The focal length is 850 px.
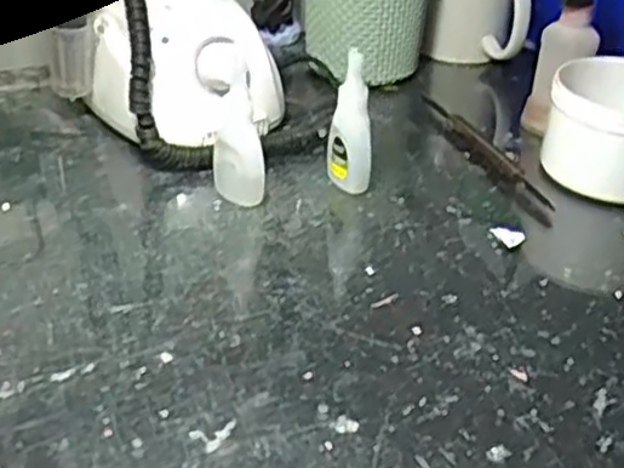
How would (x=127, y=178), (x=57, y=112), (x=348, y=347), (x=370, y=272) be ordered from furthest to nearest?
(x=57, y=112) → (x=127, y=178) → (x=370, y=272) → (x=348, y=347)

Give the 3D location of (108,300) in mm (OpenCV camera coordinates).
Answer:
(-99, 32, 415)

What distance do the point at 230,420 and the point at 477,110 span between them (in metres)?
0.415

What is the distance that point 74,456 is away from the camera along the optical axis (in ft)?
1.092

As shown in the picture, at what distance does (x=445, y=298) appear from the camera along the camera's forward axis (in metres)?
0.426

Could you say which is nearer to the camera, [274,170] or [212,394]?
[212,394]

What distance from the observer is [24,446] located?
337 mm

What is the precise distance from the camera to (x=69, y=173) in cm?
51.8

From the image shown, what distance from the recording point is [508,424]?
0.356m

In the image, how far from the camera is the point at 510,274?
0.448m

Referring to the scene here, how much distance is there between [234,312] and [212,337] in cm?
2.0

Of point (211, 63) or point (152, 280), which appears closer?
point (152, 280)

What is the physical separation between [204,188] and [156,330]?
0.132 meters

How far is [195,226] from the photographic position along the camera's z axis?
0.475 m

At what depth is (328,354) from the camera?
0.387 m

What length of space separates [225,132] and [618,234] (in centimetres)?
22.9

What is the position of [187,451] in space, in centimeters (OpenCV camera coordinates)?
(-4.9, 8.6, 33.6)

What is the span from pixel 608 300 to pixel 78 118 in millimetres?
360

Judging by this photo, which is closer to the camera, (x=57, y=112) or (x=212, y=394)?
(x=212, y=394)

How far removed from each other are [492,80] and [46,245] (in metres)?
0.392

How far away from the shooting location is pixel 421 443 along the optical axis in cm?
34.5

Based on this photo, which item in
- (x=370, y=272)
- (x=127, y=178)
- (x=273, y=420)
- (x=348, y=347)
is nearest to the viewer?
(x=273, y=420)

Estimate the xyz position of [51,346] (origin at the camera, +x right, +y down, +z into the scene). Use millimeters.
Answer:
(-118, 51, 387)
